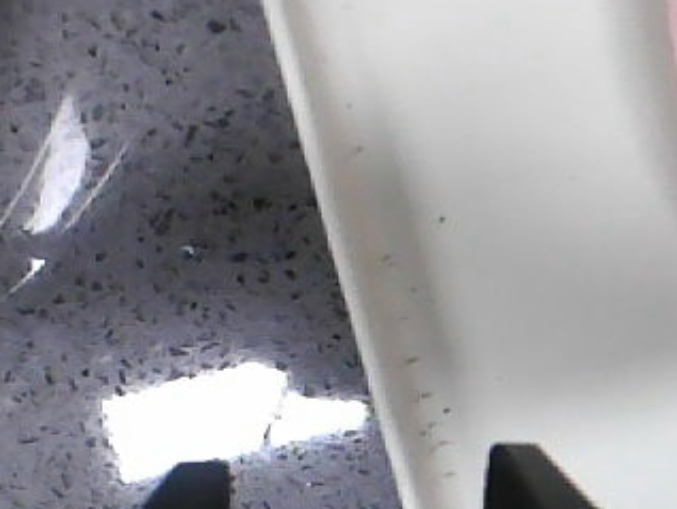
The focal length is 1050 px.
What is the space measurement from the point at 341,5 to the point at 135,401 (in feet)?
0.29

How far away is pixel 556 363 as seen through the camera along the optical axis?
0.631 ft

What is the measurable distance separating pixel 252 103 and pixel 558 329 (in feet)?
0.24

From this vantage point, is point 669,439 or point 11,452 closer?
point 669,439

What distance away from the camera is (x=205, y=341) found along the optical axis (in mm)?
208

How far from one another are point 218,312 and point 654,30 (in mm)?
97

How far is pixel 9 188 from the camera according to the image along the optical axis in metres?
0.21

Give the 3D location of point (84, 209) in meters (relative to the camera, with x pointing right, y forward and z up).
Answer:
(-0.050, 0.208, 0.009)

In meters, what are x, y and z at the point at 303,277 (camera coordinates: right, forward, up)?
(-0.007, 0.206, -0.005)

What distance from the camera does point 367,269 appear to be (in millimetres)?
191

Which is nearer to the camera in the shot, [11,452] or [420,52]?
[420,52]

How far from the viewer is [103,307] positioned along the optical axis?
0.21m

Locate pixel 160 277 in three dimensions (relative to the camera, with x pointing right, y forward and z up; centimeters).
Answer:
(-3.5, 20.8, -0.5)

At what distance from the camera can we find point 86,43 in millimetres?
204

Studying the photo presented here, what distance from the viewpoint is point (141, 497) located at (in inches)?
8.40

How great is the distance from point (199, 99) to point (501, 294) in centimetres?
6.9

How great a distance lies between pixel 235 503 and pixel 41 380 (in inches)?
1.81

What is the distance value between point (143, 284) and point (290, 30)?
0.191 feet

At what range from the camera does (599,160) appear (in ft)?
0.63

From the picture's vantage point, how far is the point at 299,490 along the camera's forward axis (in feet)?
0.69
